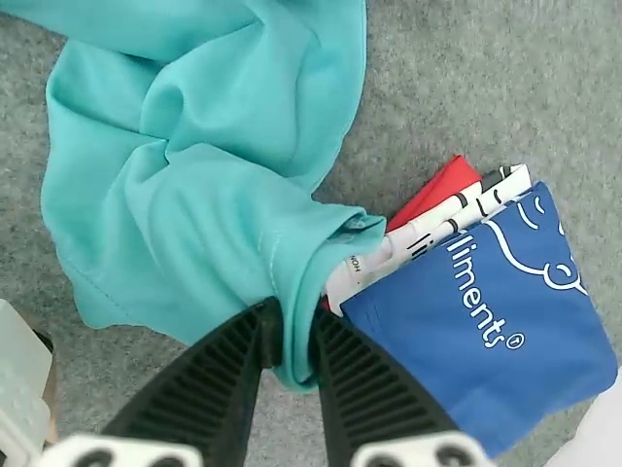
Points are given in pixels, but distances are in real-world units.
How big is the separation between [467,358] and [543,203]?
115 millimetres

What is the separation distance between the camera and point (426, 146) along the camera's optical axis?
12.45 inches

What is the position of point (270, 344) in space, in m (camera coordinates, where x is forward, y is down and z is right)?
(0.121, 0.031, -0.014)

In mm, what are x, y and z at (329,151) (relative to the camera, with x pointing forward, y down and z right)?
(245, -46, 5)

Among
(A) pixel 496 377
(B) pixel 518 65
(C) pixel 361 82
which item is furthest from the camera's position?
(B) pixel 518 65

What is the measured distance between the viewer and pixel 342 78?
0.784 ft

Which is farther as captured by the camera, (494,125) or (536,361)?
(494,125)

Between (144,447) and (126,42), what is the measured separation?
188 millimetres

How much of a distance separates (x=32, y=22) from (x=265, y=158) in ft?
0.412

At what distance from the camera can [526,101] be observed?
34.6cm

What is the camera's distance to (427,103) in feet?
1.011

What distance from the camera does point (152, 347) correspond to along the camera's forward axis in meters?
0.268

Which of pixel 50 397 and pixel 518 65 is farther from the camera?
pixel 518 65

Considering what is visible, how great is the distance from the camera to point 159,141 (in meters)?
0.204

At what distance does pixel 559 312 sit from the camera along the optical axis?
301 mm

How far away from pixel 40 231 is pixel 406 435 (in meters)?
0.223

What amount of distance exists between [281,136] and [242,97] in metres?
0.026

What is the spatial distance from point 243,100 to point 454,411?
0.723 ft

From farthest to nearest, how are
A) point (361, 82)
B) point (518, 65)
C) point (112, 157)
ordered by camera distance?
point (518, 65)
point (361, 82)
point (112, 157)

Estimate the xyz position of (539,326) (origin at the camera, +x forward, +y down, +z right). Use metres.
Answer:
(0.296, 0.062, 0.148)

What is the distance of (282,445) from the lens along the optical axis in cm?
32.5

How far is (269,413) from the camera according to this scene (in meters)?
0.314
